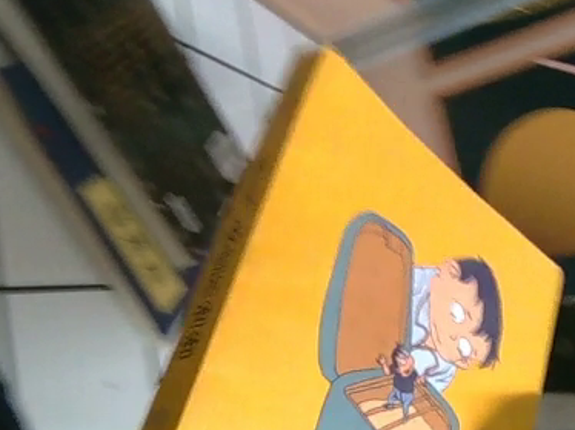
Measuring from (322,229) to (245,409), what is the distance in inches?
2.00

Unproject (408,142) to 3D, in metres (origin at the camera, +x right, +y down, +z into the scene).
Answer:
(0.038, -0.023, 0.192)

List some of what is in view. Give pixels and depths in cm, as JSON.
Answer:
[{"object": "dark books", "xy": [117, 85], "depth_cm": 39.5}]

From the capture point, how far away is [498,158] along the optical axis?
754 millimetres

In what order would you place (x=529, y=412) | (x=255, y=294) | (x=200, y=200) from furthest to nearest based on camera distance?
(x=200, y=200), (x=529, y=412), (x=255, y=294)

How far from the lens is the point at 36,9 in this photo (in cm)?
35.5

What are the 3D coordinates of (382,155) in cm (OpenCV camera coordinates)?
(2.9, -1.8, 18.2)

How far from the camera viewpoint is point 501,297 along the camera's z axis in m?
0.21

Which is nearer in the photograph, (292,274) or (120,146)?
(292,274)

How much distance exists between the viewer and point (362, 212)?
17.3 cm

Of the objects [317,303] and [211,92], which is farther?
[211,92]

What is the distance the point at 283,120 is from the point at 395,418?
0.295 ft

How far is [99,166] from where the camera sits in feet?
1.24

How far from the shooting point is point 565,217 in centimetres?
70.9

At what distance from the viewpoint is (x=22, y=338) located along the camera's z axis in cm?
31.4

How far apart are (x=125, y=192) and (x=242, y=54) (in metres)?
0.26

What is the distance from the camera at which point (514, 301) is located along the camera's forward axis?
0.22 meters

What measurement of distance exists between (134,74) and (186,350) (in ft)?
1.02
